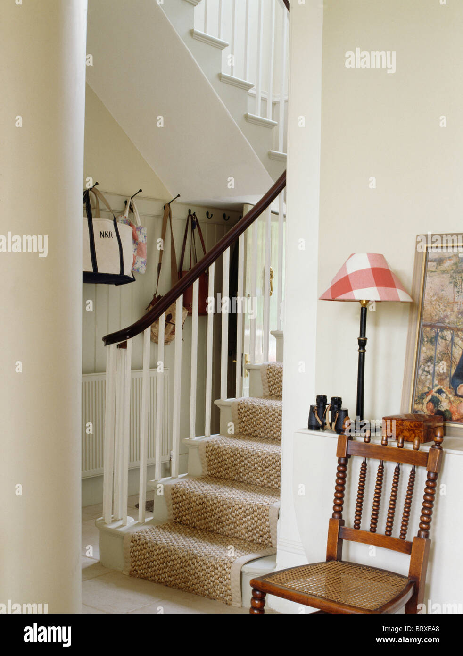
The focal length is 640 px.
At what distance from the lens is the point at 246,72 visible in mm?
4133

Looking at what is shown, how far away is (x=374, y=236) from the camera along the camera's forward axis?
93.4 inches

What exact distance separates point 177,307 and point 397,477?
1.67 m

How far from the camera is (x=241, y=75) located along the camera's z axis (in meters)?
4.89

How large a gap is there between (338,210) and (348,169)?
0.16 meters

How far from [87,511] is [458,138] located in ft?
10.3

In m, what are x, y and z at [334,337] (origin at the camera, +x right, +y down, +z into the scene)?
(0.41, 0.04, 2.49)

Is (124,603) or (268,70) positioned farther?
(268,70)

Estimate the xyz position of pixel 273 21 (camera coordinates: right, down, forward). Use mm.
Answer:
(285, -2065, 4297)

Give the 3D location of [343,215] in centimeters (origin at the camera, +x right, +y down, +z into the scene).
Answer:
(43, -44, 246)

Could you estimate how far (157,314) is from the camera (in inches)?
128

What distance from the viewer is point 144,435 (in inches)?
129

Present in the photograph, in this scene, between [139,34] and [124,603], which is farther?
[139,34]

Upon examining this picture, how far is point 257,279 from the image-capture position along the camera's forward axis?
4965 mm

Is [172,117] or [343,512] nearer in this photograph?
[343,512]

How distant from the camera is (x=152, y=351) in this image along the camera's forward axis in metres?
4.60

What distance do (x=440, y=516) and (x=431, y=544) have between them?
99 millimetres

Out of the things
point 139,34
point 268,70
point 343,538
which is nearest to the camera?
point 343,538

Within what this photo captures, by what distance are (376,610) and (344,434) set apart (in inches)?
24.5

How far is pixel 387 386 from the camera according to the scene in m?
2.33

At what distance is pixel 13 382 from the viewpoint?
1696mm

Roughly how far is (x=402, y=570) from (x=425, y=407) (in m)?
0.55

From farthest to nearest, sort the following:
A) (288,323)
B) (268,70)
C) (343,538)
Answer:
(268,70) > (288,323) > (343,538)
